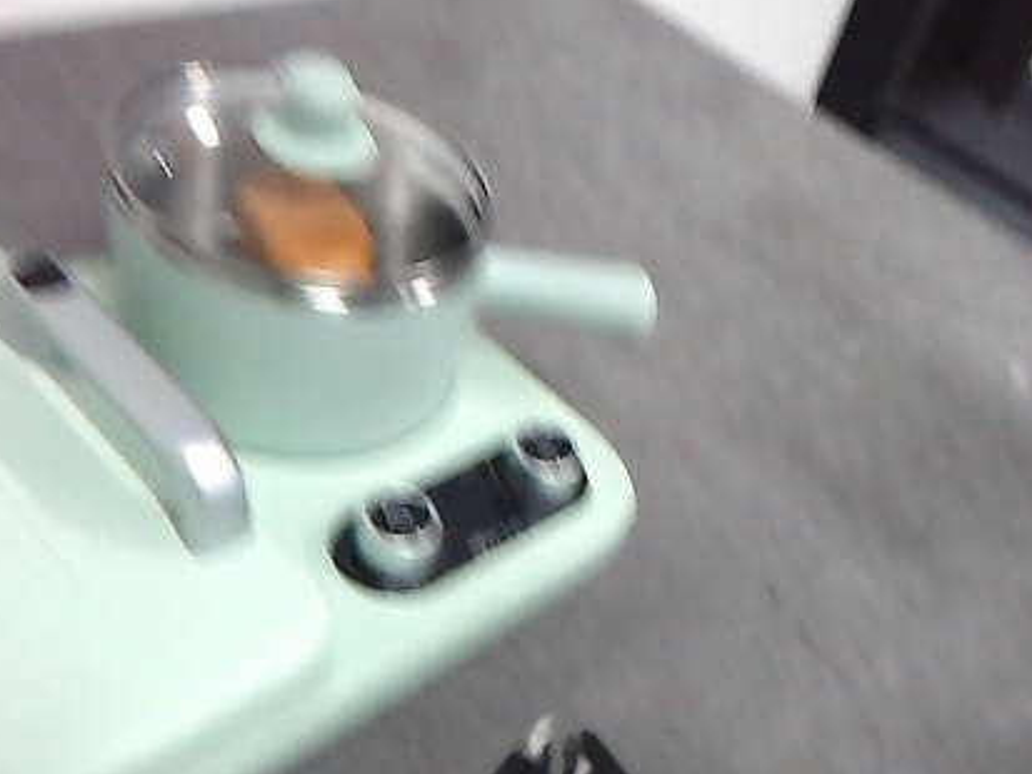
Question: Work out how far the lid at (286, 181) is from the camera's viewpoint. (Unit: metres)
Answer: ~0.453 m

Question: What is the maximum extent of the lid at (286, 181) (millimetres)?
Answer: ~159 mm

